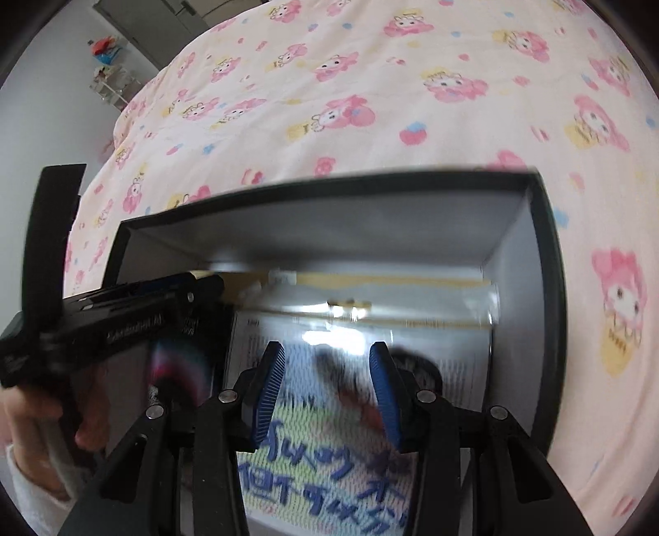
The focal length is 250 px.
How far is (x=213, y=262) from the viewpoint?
23.3cm

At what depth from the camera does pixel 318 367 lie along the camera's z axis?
0.145 metres

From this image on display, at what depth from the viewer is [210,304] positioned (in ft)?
0.598

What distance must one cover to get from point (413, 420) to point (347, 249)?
4.75 inches

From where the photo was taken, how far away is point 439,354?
0.404ft

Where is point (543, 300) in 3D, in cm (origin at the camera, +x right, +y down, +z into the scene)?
(8.1, 0.7, 6.8)

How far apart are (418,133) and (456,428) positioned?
240 millimetres

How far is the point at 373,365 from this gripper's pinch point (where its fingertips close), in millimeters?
32

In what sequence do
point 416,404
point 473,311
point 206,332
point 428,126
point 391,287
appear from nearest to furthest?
point 416,404 → point 473,311 → point 391,287 → point 206,332 → point 428,126

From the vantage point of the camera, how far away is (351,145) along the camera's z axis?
0.222 meters

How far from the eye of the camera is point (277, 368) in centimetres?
10.2

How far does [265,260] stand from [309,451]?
0.487 ft

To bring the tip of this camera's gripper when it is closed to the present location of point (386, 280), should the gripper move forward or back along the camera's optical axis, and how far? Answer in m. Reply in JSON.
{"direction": "forward", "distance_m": 0.031}

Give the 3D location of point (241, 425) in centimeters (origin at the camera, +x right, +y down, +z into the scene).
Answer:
(-2.6, 4.5, 6.7)

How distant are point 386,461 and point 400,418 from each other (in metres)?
0.076

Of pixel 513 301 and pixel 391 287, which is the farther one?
pixel 391 287

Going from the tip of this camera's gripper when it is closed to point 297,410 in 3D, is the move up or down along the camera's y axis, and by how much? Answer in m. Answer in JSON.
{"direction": "down", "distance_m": 0.043}

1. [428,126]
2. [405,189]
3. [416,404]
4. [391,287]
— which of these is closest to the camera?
[416,404]

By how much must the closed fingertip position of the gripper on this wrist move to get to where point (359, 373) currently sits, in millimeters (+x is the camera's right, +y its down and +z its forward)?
(18, 14, 6)

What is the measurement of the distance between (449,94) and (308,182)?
244 mm

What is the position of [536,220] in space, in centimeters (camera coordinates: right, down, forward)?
(8.3, -2.4, 7.3)

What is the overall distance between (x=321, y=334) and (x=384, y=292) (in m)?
0.047

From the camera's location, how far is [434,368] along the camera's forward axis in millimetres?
122

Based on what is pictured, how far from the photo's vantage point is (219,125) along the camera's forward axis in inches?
12.31

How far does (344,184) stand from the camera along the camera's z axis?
102mm

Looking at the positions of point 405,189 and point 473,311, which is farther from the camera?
point 473,311

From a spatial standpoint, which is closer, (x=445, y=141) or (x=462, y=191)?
(x=462, y=191)
